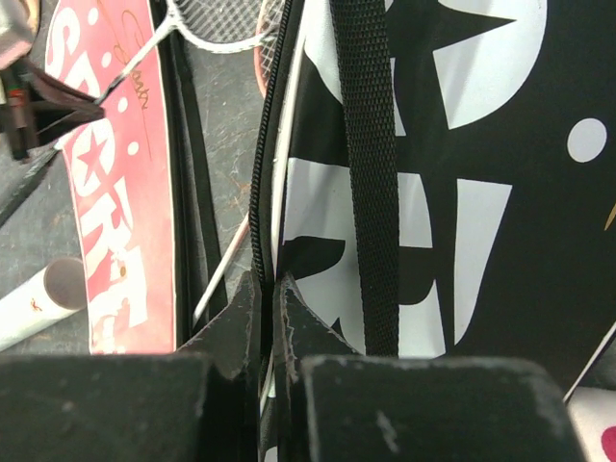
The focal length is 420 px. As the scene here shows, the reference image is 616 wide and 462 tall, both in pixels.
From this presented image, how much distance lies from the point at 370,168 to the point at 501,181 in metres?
0.093

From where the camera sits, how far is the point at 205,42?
40.9cm

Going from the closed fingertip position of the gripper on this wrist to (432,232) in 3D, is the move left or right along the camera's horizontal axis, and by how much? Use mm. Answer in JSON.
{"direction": "right", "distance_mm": 72}

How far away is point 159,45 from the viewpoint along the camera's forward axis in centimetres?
42.6

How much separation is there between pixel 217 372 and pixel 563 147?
0.663ft

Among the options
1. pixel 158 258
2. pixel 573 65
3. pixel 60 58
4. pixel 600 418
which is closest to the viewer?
pixel 573 65

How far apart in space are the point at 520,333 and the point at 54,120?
42.1 centimetres

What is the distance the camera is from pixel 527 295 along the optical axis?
0.662 ft

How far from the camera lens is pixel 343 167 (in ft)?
0.457

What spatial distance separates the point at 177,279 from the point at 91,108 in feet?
0.668

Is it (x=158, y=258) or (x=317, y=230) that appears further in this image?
(x=158, y=258)

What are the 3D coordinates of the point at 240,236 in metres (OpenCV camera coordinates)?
(-0.060, 0.005, 0.362)

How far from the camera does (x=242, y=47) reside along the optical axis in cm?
38.0

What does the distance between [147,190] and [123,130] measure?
0.091 meters

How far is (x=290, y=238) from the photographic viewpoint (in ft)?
0.431

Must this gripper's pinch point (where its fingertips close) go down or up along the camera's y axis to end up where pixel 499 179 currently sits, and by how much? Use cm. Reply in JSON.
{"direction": "up", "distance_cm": 4.1}

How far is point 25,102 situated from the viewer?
1.062ft

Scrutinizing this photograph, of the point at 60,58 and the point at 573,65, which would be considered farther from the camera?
the point at 60,58

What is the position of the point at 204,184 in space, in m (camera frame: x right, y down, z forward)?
(-0.101, -0.045, 0.398)

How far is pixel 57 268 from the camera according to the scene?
46.5 centimetres

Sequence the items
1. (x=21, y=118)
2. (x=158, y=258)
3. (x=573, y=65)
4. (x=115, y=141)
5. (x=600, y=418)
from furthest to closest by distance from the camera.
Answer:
(x=115, y=141), (x=158, y=258), (x=21, y=118), (x=600, y=418), (x=573, y=65)

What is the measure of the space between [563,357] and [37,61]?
2.567 ft

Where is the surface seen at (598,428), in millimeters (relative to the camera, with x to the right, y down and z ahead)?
(139, 95, 210)

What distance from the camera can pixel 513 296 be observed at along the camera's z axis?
203 mm

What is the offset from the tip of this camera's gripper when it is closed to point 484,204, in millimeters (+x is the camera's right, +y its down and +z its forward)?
(95, -29, 50)

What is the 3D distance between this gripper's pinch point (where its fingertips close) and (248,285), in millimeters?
25

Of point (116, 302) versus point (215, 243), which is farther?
point (116, 302)
